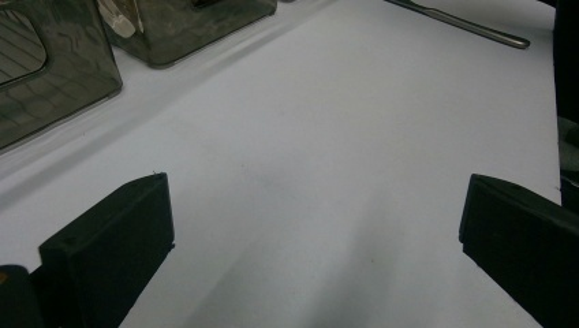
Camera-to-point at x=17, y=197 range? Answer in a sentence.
The depth is 13.3 centimeters.

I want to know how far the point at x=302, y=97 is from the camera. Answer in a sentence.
The depth is 21.1 centimeters.

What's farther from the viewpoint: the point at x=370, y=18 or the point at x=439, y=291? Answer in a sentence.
The point at x=370, y=18 is farther.

